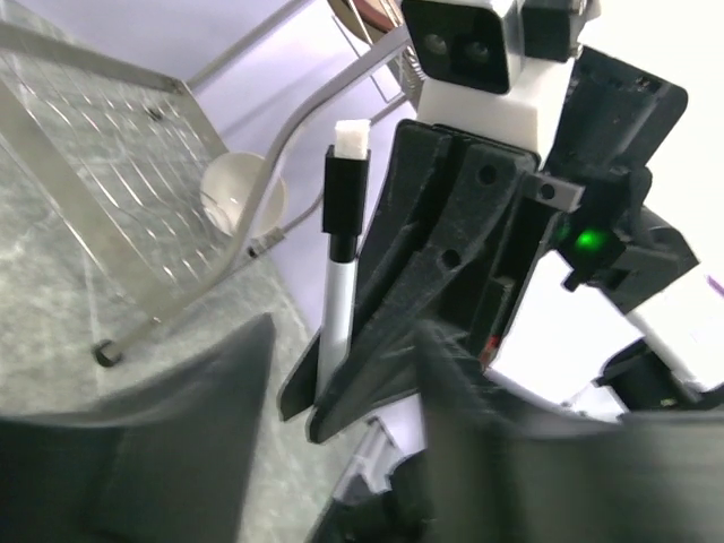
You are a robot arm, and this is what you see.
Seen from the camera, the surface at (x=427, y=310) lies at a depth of 174mm.
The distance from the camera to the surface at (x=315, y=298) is 822mm.
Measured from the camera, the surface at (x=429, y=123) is 193mm away.
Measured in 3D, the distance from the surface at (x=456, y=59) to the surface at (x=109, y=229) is 297mm.
